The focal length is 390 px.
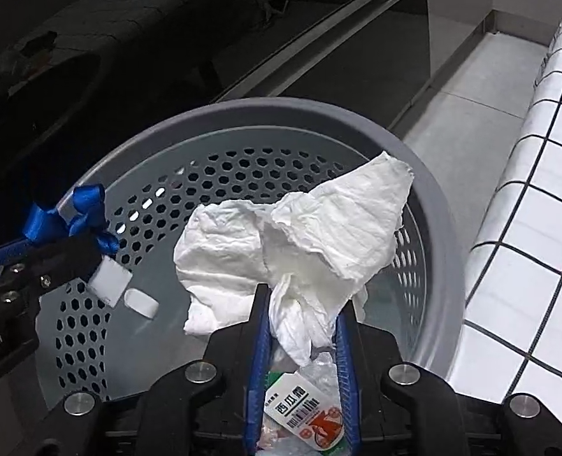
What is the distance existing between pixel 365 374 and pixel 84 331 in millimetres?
247

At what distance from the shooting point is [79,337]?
0.255 metres

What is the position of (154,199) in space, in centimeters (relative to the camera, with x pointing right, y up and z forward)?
(-10.3, 2.3, 30.6)

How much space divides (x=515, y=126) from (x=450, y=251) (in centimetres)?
82.6

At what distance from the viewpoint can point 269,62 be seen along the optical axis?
1.441 feet

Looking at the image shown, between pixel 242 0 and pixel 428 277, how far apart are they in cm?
35.6

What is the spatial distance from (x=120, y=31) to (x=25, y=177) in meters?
0.154

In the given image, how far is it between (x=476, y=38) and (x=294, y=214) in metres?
1.155

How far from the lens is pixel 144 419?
0.065 metres

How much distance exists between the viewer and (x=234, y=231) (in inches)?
5.24

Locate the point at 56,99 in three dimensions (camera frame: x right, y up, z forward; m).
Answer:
(-0.195, 0.108, 0.285)

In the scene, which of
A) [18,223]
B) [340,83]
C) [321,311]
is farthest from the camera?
[340,83]

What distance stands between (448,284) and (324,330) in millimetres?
65

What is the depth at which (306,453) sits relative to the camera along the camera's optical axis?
0.322 metres

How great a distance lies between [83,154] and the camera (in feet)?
1.079

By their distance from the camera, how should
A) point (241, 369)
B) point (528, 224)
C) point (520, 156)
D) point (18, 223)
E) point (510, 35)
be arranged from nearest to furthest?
point (241, 369) → point (528, 224) → point (520, 156) → point (18, 223) → point (510, 35)

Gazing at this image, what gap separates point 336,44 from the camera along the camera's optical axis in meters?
0.516

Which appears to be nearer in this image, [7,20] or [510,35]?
[7,20]

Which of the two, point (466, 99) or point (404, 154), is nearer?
point (404, 154)

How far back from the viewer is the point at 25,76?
0.835 ft

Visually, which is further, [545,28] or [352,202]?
[545,28]

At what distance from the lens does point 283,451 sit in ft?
1.094

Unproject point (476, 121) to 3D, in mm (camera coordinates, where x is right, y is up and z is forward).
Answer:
(463, 251, 824)
